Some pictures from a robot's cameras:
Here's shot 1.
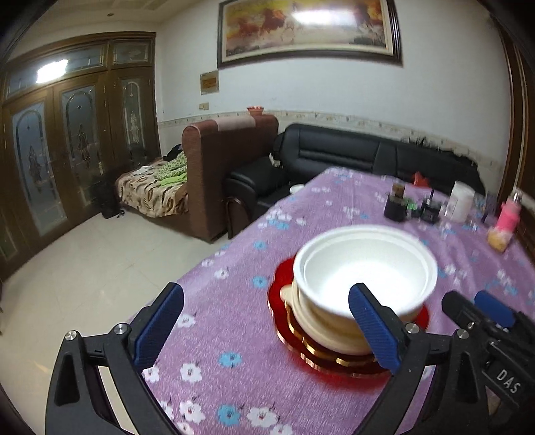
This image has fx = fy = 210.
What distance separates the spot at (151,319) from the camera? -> 7 centimeters or so.
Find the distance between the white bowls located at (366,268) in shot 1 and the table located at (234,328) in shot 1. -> Somewhere around 17 centimeters.
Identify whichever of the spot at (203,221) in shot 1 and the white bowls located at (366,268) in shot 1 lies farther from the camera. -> The spot at (203,221) in shot 1 is farther.
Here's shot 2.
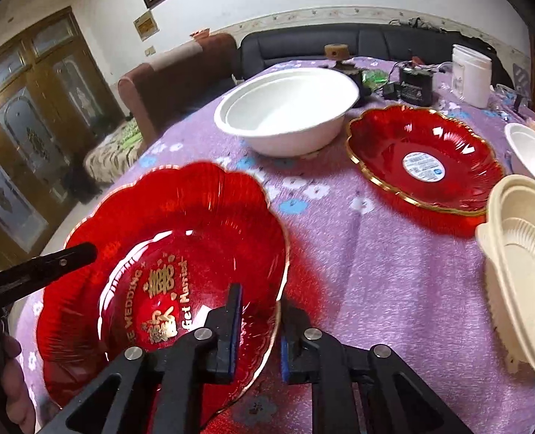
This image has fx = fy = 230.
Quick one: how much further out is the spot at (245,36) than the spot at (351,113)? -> By about 111 centimeters.
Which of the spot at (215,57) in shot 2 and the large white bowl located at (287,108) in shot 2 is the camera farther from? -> The spot at (215,57) in shot 2.
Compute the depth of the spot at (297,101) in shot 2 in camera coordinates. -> Its depth is about 26 centimeters.
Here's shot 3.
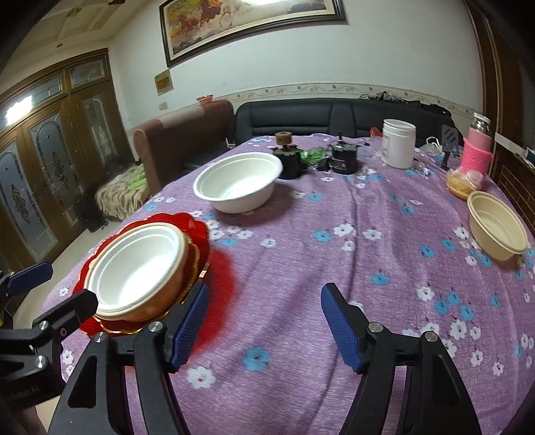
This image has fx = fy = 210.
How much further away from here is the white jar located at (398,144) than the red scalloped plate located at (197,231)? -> 13 centimeters behind.
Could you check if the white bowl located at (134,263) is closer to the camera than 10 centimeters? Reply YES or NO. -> NO
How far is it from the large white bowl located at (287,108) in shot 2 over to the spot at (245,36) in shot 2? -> ~172 centimeters
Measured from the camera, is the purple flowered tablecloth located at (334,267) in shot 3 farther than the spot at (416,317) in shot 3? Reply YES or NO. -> YES
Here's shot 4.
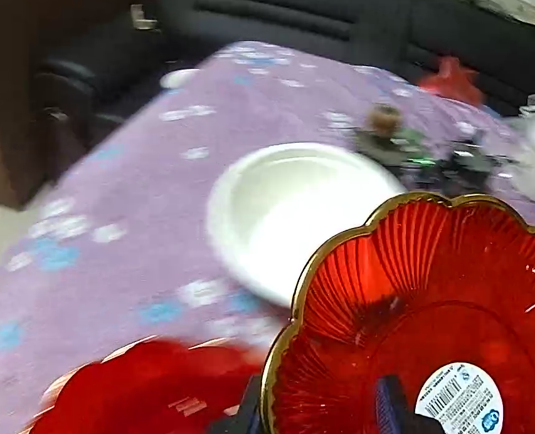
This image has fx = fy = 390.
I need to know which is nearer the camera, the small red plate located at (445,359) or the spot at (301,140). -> The small red plate located at (445,359) is the nearer one.
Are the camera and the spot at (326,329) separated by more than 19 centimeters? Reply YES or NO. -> NO
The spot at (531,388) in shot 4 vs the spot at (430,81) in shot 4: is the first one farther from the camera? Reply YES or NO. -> NO
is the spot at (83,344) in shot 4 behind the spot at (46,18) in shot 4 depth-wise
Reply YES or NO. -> NO
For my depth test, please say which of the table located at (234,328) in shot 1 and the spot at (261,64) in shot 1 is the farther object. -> That would be the spot at (261,64) in shot 1.
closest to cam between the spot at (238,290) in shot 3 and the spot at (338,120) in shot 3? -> That would be the spot at (238,290) in shot 3.
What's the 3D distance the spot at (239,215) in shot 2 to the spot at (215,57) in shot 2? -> Around 164 centimeters, point to point.
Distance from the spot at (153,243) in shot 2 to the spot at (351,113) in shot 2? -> They're about 28 centimeters apart.
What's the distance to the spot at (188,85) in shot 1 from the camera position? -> Its depth is about 215 centimeters.
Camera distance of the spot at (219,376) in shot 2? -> 6 centimeters from the camera.
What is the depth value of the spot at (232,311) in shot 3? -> I'd estimate 20 centimeters.
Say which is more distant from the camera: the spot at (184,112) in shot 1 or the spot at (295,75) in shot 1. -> I think the spot at (184,112) in shot 1.
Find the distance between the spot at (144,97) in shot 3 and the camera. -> 202 centimeters.
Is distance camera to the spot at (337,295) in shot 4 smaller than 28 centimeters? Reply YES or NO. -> YES
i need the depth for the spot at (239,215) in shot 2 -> I'd estimate 16 centimeters.
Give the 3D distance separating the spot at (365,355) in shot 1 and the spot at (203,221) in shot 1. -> ~147 centimeters
